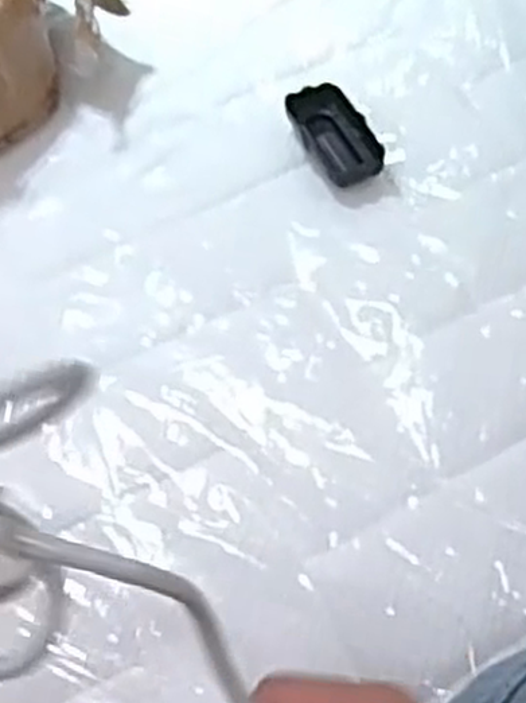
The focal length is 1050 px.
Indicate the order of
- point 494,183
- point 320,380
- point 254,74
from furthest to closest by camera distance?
point 254,74, point 494,183, point 320,380

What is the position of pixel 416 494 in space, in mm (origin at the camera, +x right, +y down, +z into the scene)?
(99, 92, 672)

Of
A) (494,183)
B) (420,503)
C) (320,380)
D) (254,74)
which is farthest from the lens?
(254,74)

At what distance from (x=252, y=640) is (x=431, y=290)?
0.291 meters

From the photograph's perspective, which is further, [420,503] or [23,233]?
[23,233]

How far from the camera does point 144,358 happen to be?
2.555ft

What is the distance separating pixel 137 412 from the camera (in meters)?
0.742

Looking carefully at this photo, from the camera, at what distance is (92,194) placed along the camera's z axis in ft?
2.901

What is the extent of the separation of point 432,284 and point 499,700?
37.9cm

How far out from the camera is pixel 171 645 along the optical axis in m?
0.641

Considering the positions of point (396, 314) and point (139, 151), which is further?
point (139, 151)

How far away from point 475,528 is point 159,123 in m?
0.470

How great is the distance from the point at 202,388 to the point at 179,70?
360 mm

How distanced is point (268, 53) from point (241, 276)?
26.7 centimetres

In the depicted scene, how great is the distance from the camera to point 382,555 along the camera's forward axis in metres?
0.654

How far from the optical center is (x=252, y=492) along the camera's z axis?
698 millimetres

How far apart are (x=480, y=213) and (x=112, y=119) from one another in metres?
0.345

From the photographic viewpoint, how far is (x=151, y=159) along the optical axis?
0.901 m

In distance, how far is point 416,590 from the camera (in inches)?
25.22

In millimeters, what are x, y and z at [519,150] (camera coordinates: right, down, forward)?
(212, -166, 852)

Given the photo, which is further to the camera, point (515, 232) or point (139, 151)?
point (139, 151)

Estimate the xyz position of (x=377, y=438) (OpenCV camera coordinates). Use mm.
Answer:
(77, 58, 706)

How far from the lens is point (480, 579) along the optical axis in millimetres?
641
